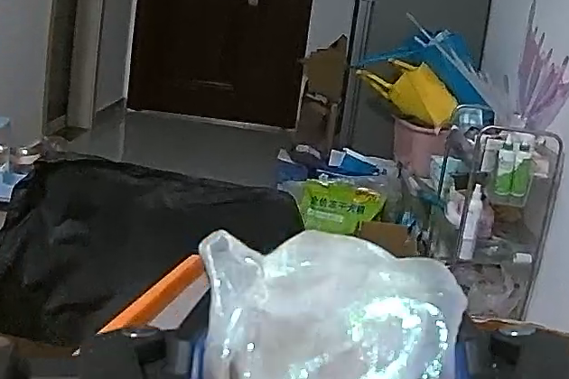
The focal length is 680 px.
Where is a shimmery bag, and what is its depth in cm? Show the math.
Pixel: (335, 355)
Opposite edges: (204, 358), (453, 358)
Apparent size = 453 - 204 = 249 px
Real size ≈ 4.4 cm
Depth = focal length × real size / apparent size = 680 × 4.4 / 249 = 12.0 cm
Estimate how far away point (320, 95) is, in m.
4.180
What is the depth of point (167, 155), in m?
3.694
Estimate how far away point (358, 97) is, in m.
2.783
